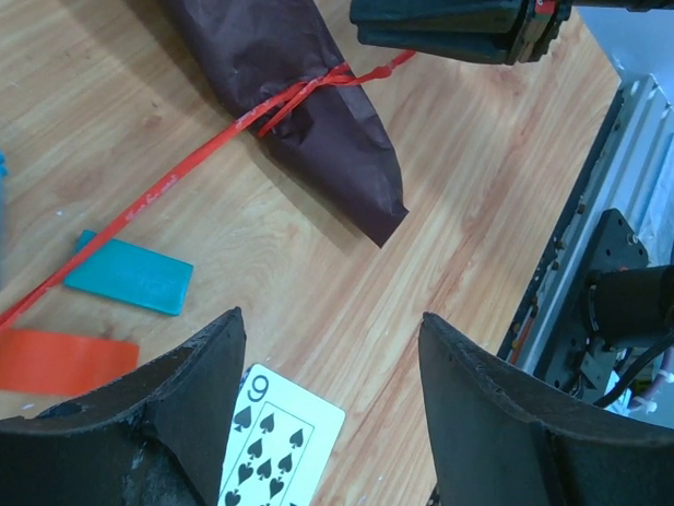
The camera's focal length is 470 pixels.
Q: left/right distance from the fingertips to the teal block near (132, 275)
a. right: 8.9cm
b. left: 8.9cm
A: b
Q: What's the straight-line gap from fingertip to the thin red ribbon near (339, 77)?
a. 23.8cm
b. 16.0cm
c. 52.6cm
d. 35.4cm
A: b
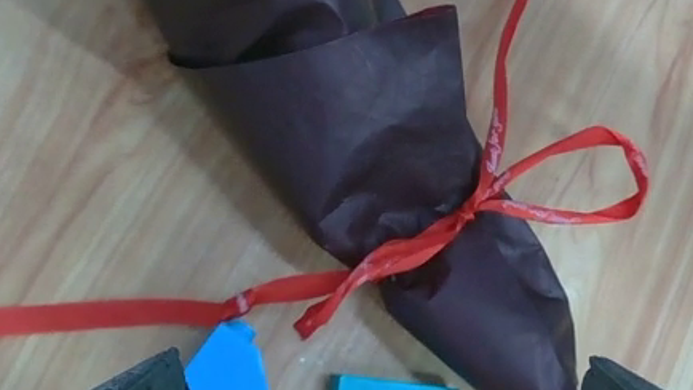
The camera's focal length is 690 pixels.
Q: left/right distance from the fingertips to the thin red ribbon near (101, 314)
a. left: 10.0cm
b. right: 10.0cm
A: a
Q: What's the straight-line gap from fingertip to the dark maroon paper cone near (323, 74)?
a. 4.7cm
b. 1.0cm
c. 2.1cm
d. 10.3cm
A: d
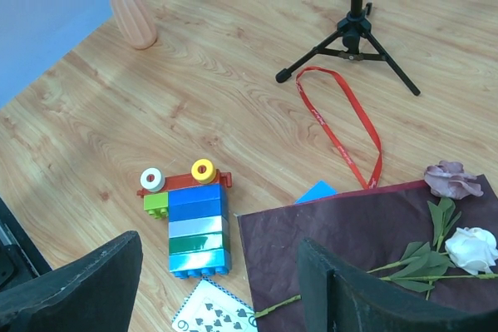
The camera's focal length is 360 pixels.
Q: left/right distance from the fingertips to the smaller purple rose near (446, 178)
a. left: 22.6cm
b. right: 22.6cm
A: b
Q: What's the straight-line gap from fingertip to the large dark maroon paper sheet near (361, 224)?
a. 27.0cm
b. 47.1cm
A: a
